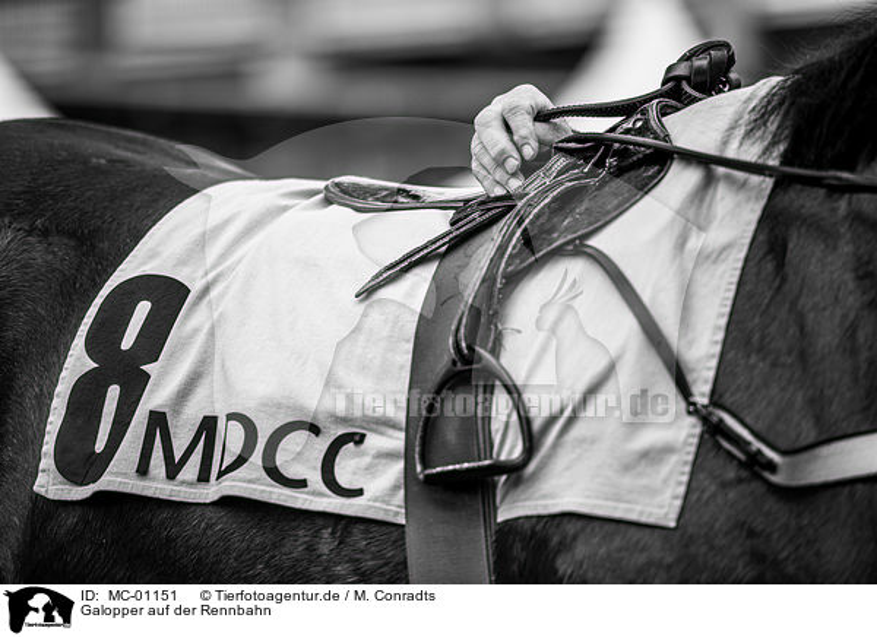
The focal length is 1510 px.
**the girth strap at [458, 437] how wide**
0.08 m

